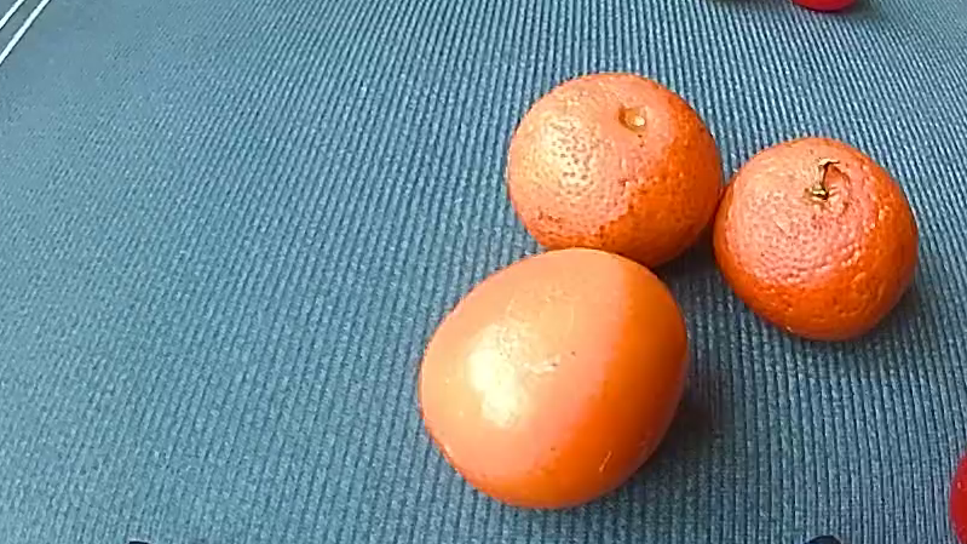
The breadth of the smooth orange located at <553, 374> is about 3.9 cm.
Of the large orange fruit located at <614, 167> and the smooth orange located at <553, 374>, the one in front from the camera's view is the smooth orange.
